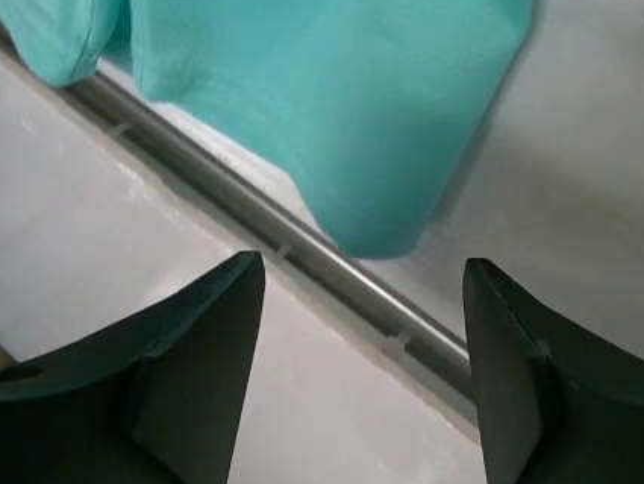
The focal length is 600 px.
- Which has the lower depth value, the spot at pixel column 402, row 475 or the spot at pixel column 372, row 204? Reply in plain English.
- Going with the spot at pixel column 372, row 204.
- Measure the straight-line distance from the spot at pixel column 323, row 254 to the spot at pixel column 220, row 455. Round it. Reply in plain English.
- It comes to 4 in.
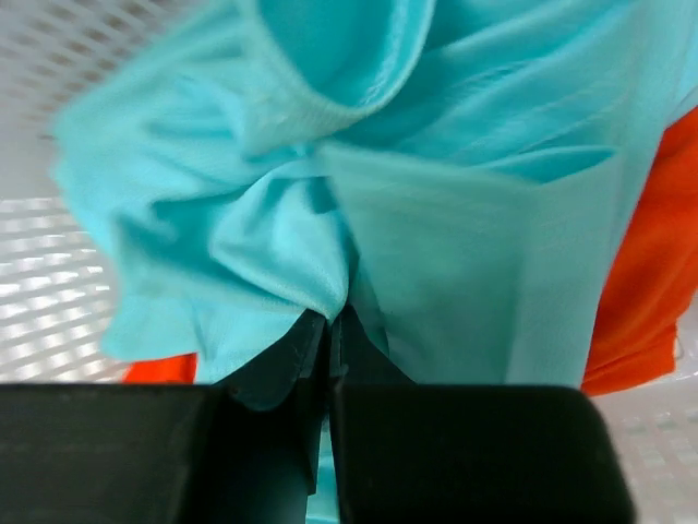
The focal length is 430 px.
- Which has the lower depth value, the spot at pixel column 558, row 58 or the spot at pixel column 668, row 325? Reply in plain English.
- Going with the spot at pixel column 558, row 58.
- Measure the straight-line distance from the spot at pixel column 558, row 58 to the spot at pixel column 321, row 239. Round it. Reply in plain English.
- It comes to 3 in.
